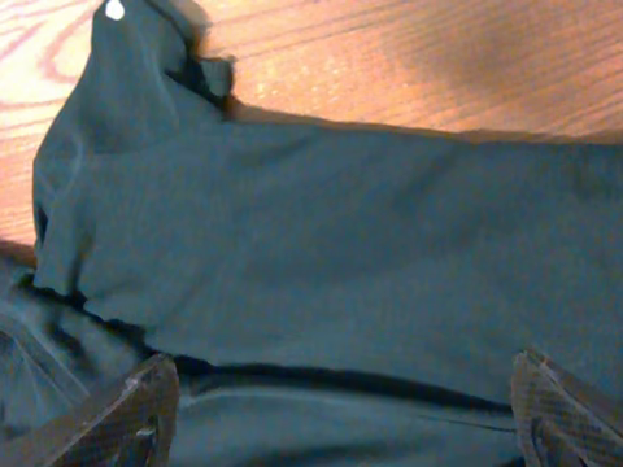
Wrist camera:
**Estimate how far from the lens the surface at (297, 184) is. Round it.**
30 centimeters.

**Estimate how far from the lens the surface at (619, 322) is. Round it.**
23 centimeters.

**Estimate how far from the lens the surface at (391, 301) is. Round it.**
28 centimeters.

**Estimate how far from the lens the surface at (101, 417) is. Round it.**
7 centimeters.

